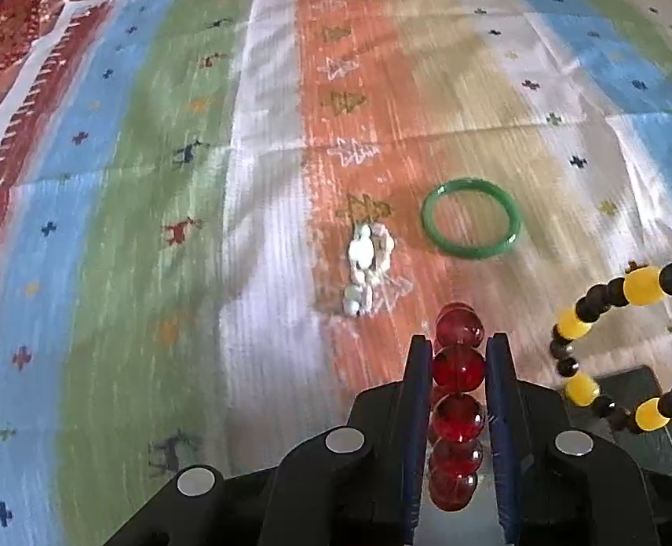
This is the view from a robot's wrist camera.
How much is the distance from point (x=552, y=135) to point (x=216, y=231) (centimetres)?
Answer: Approx. 30.1 cm
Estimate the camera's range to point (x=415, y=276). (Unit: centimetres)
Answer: Approx. 32.3 cm
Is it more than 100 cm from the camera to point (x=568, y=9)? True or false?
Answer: False
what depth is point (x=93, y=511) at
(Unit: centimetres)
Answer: Approx. 23.8 cm
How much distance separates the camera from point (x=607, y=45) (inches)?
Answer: Approx. 19.3 in
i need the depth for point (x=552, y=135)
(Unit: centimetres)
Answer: Approx. 39.2 cm
